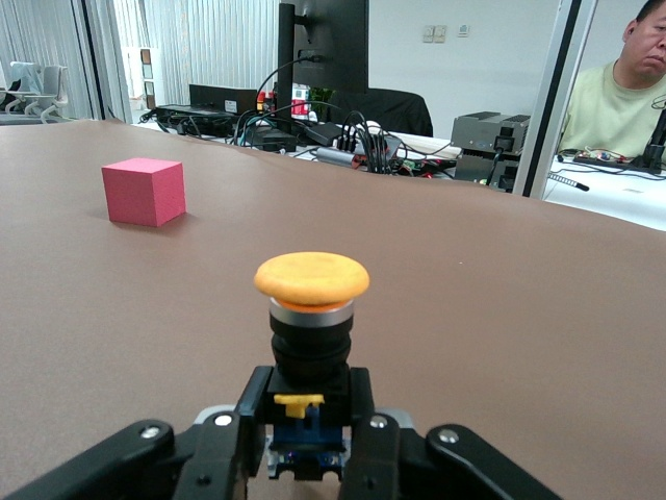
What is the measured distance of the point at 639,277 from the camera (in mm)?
391

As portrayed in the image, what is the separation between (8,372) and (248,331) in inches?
5.21

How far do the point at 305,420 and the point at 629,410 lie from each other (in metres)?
0.201

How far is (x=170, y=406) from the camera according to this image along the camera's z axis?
0.679ft

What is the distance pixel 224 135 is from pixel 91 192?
0.631 meters

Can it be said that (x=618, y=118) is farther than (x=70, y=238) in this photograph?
Yes

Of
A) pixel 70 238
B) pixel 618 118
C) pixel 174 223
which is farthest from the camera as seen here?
pixel 618 118

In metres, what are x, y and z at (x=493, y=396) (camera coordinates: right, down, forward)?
(0.090, 0.081, 0.230)

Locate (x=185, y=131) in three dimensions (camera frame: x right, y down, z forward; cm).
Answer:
(-39.8, -32.4, 106.3)

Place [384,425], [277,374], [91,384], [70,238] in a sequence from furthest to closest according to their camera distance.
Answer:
[70,238], [91,384], [277,374], [384,425]

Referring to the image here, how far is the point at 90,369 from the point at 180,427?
0.074 metres

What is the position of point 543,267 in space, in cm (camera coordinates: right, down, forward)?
(20.6, 1.3, 39.9)

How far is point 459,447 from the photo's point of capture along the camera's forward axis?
10.5 centimetres

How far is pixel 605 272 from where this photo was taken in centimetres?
39.7

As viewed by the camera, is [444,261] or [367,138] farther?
[367,138]

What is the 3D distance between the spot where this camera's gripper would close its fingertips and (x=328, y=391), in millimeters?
39

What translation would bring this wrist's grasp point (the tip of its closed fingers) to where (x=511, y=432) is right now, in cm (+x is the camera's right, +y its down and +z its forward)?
(10.0, 2.9, 4.1)

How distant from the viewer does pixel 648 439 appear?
8.18 inches

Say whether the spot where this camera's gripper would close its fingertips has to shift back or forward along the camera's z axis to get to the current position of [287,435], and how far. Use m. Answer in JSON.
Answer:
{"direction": "back", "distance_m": 0.030}

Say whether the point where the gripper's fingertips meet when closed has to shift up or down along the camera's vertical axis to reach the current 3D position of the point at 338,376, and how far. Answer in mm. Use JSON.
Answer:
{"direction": "up", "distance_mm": 21}

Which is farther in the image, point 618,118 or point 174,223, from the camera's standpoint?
point 618,118

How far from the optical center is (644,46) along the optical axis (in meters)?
1.251

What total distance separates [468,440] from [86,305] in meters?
0.279

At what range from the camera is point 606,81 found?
1.443 metres

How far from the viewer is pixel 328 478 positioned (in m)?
0.177

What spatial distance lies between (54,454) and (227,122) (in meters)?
1.054

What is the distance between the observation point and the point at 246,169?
71.1 cm
